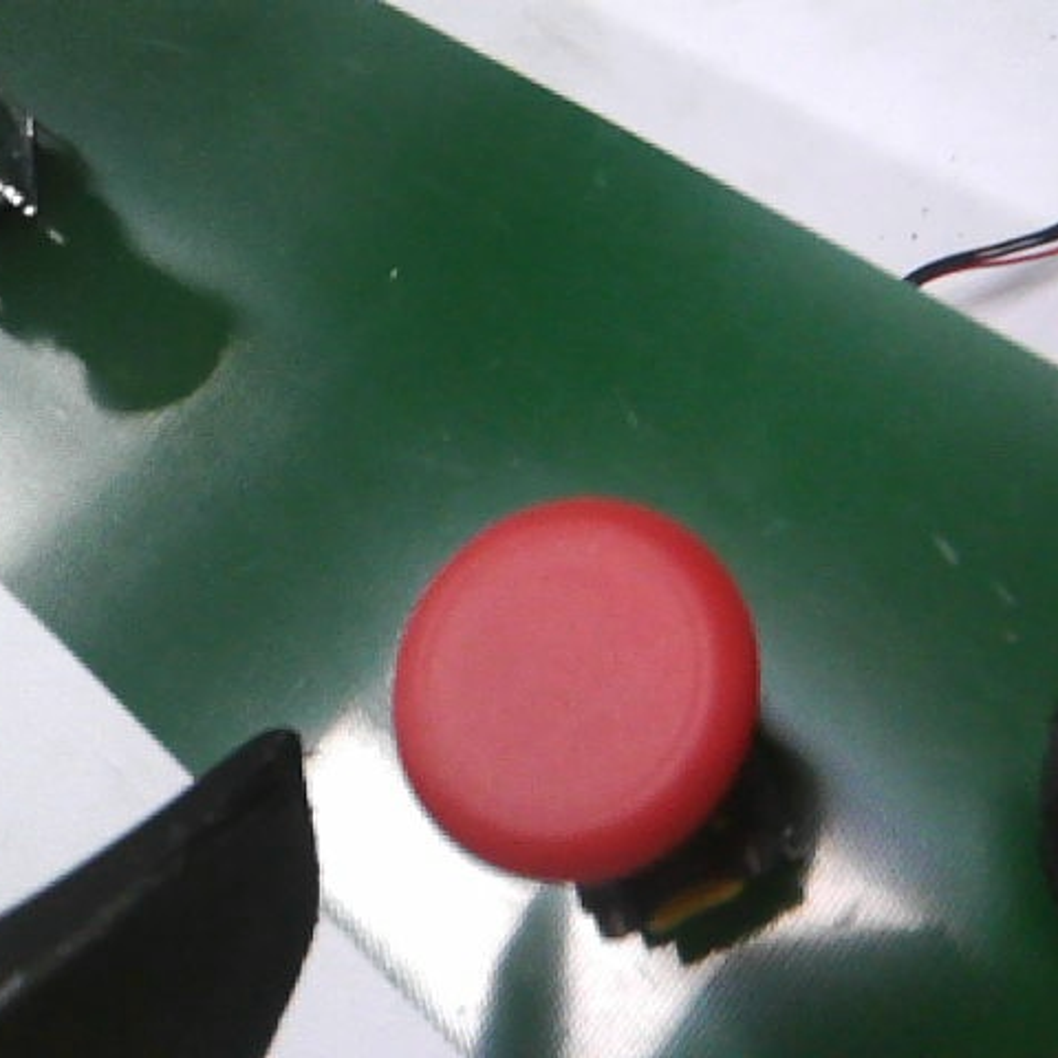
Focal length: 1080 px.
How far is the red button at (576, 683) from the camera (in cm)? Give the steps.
Real size ~ 3.9 cm
Edges: (576, 499), (576, 880)
Size in the image = 880 - 499 = 381 px
Depth = focal length * real size / size in the image = 1080 * 3.9 / 381 = 11.1 cm
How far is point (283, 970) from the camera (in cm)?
10.6
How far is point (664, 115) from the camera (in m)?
0.319
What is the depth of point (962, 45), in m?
0.314
